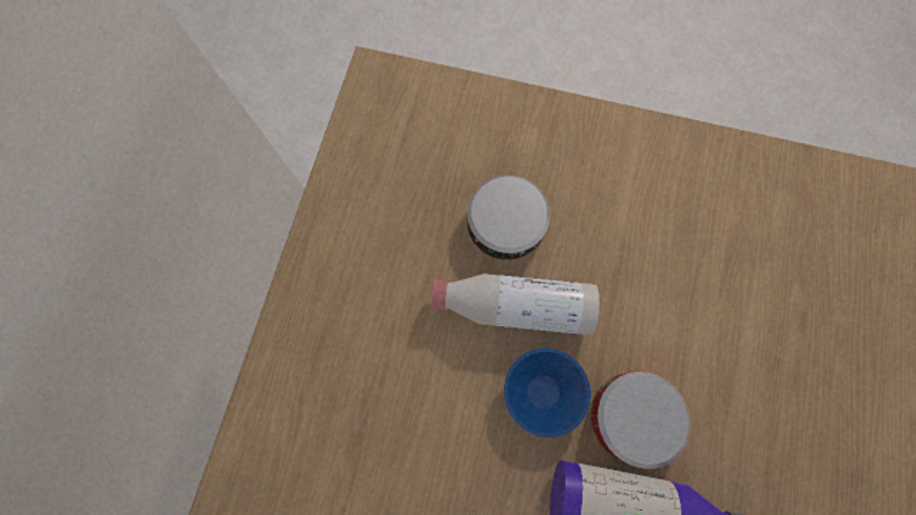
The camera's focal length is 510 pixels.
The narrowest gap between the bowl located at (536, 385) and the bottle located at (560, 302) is 0.7in.
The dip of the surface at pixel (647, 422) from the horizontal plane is 0 deg.
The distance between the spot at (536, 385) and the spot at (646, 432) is 4.2in.
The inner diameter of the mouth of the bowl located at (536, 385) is 2.9in.
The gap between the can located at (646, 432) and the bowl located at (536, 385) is 0.3in.
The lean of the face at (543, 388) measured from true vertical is 90 deg.
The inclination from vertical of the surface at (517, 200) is 90 deg.
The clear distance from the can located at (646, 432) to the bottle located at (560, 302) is 1.8in.
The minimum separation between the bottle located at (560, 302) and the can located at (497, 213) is 0.9in.
